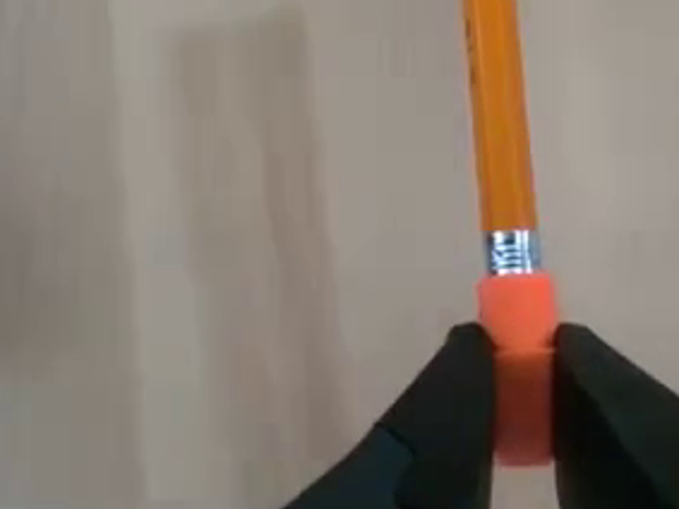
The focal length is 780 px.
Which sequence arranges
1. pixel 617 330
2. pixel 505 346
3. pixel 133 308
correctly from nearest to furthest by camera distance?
pixel 505 346, pixel 617 330, pixel 133 308

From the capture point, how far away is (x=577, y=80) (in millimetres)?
177

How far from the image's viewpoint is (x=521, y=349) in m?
0.095

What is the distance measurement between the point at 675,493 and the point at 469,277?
0.115 metres

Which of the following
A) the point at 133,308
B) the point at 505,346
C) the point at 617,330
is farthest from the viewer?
the point at 133,308

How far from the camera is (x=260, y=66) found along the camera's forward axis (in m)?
0.191

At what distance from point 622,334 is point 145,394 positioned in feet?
0.357

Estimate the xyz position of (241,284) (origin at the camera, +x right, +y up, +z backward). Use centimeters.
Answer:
(-2.2, -0.7, -18.5)

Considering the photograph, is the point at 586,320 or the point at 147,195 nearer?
the point at 586,320

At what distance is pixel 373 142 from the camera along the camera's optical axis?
7.23 inches

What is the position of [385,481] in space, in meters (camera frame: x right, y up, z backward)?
(0.004, -0.019, -0.065)

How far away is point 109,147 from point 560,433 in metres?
0.138

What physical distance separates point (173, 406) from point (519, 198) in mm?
112

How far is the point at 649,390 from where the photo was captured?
3.17 inches

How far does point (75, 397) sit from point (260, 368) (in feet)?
0.141

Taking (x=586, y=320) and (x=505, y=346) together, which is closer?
(x=505, y=346)

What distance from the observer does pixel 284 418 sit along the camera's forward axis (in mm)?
179

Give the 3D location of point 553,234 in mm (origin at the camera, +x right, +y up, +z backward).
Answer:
(49, 5, -173)

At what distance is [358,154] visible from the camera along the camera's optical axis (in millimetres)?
184

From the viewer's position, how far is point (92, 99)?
0.198 metres

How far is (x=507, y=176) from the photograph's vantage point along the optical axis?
0.323ft

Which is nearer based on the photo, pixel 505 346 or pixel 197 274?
pixel 505 346

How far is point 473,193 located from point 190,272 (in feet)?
0.223
